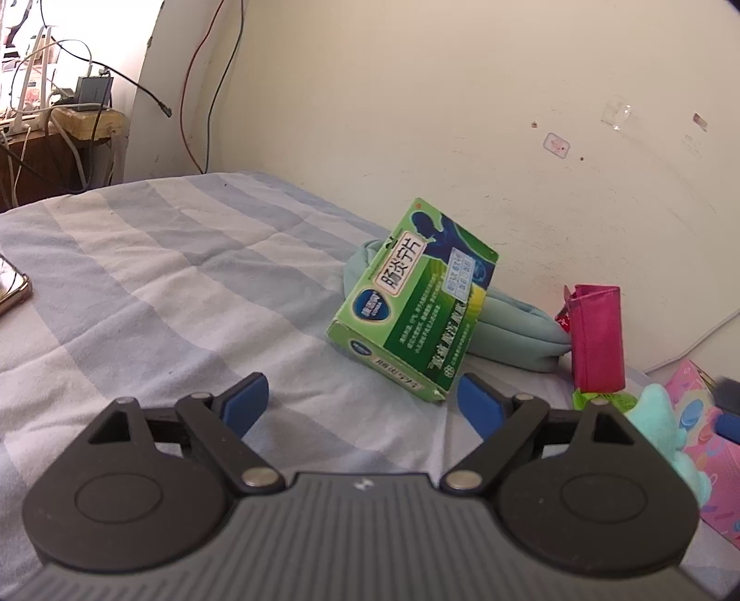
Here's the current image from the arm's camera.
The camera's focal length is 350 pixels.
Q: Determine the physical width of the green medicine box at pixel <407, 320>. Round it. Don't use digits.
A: Eight centimetres.
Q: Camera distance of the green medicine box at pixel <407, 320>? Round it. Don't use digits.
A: Nineteen centimetres.
